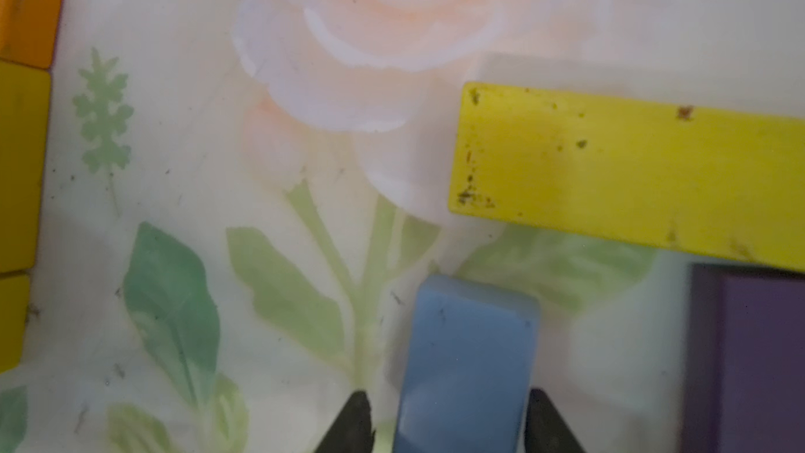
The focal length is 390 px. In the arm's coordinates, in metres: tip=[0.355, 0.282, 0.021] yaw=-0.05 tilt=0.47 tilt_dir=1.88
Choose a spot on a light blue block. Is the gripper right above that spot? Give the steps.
Light blue block: at (466, 347)
Where the gripper would land: (448, 402)
Offset right in the picture ≈ 0.005 m
Offset up in the picture ≈ 0.016 m
Picture right, in the arm's axes = (cos(yaw), sin(yaw)) = (cos(-0.05), sin(-0.05)) = (0.999, -0.050)
Picture up, in the arm's axes = (-sin(yaw), cos(yaw)) = (0.050, 0.999)
Move = offset right · picture right + offset up · picture up = 0.005 · (0.999, -0.050) + 0.016 · (0.050, 0.999) = (0.006, 0.016) m
Goal = tip + move = (0.355, 0.282) + (0.006, 0.016) = (0.361, 0.298) m
Length of the move = √(0.006² + 0.016²) = 0.017 m
Lined up (within 0.02 m)? 0.017 < 0.02, so yes
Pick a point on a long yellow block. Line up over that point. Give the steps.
Long yellow block: at (678, 173)
Where the gripper would land: (448, 402)
Offset right in the picture ≈ 0.049 m
Offset up in the picture ≈ 0.053 m
Picture right, in the arm's axes = (cos(yaw), sin(yaw)) = (cos(-0.05), sin(-0.05)) = (0.999, -0.050)
Picture up, in the arm's axes = (-sin(yaw), cos(yaw)) = (0.050, 0.999)
Move = offset right · picture right + offset up · picture up = 0.049 · (0.999, -0.050) + 0.053 · (0.050, 0.999) = (0.052, 0.050) m
Goal = tip + move = (0.355, 0.282) + (0.052, 0.050) = (0.407, 0.332) m
Length of the move = √(0.052² + 0.050²) = 0.072 m
Lined up before the move (within 0.02 m)? 0.072 ≥ 0.02, so no
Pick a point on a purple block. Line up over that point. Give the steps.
Purple block: at (786, 391)
Where the gripper would land: (448, 402)
Offset right in the picture ≈ 0.072 m
Offset up in the picture ≈ 0.011 m
Picture right, in the arm's axes = (cos(yaw), sin(yaw)) = (cos(-0.05), sin(-0.05)) = (0.999, -0.050)
Picture up, in the arm's axes = (-sin(yaw), cos(yaw)) = (0.050, 0.999)
Move = offset right · picture right + offset up · picture up = 0.072 · (0.999, -0.050) + 0.011 · (0.050, 0.999) = (0.072, 0.007) m
Goal = tip + move = (0.355, 0.282) + (0.072, 0.007) = (0.427, 0.289) m
Length of the move = √(0.072² + 0.007²) = 0.072 m
Lined up before the move (within 0.02 m)? 0.072 ≥ 0.02, so no
